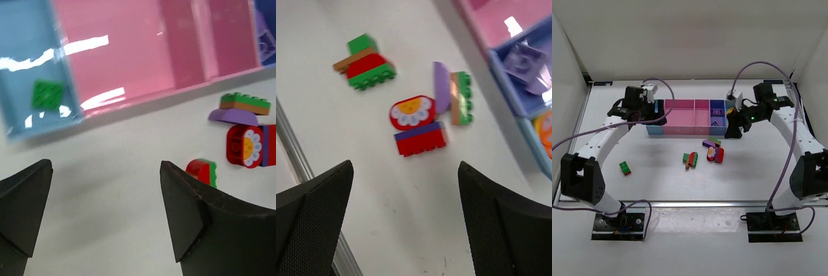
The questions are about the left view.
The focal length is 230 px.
Is the fingertip distance to the containers at (x=123, y=57) shorter than 50cm?
A) Yes
B) No
A) Yes
